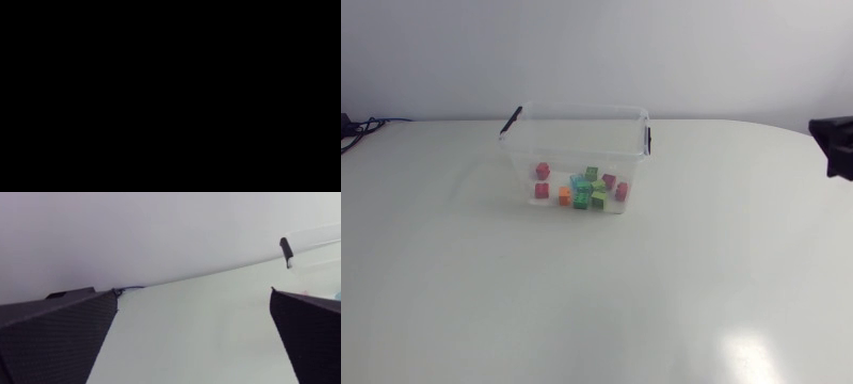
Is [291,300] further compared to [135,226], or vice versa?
[135,226]

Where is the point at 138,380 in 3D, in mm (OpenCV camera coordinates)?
(-71, 205, 510)

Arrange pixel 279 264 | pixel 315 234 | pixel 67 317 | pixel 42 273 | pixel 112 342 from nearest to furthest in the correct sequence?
pixel 67 317 → pixel 315 234 → pixel 112 342 → pixel 279 264 → pixel 42 273

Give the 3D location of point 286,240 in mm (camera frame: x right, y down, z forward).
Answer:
(241, -92, 461)

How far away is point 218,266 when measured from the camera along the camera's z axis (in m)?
0.86

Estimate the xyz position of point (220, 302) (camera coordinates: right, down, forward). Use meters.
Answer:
(0.141, 0.044, 0.688)

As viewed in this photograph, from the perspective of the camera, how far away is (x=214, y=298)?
2.346 ft

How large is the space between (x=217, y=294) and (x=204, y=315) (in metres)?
0.11

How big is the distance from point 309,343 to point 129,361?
0.55 meters

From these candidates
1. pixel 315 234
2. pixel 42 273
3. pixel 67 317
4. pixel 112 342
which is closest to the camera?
pixel 67 317

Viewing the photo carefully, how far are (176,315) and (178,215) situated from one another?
33.4cm

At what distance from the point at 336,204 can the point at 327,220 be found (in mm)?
68

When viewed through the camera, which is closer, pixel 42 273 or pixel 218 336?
pixel 218 336

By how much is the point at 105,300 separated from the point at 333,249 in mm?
566

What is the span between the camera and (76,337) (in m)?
0.08

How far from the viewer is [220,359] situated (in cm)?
49.5

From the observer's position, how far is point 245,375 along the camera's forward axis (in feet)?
1.42

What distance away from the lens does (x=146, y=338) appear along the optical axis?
2.109 feet

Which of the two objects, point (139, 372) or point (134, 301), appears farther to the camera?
point (134, 301)

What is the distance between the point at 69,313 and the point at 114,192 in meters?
0.80

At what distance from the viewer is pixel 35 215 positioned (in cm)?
87.1

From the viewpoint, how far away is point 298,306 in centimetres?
8.0

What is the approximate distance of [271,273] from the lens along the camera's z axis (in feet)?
2.38
